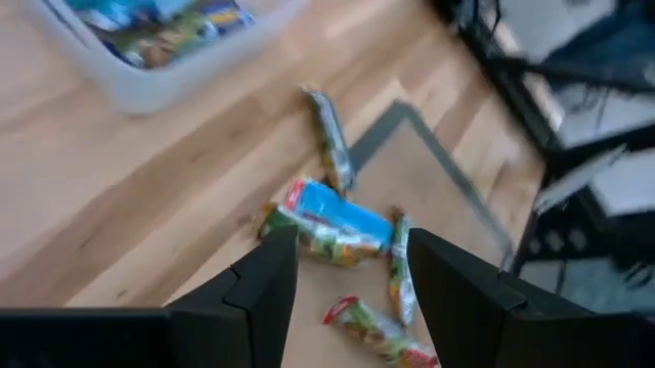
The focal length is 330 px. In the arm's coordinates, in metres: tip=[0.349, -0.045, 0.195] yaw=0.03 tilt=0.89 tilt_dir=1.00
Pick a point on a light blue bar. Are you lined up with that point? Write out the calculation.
Light blue bar: at (343, 217)
Going straight down, the gripper lands at: (202, 280)
Gap right in the image: about 0.116 m
Gap up in the image: about 0.062 m
Image right, in the arm's axes = (cos(yaw), sin(yaw)) = (cos(0.03), sin(0.03)) = (1.000, 0.030)
Image up, in the arm's axes = (-sin(yaw), cos(yaw)) = (-0.030, 1.000)
Move = gap right * image right + gap up * image up = 0.116 * (1.000, 0.030) + 0.062 * (-0.030, 1.000) = (0.114, 0.065) m
New position = tip + move = (0.349, -0.045) + (0.114, 0.065) = (0.463, 0.020) m
Distance to move = sqrt(0.114^2 + 0.065^2) = 0.131 m
Lined up (within 0.02 m)? 0.131 >= 0.02, so no
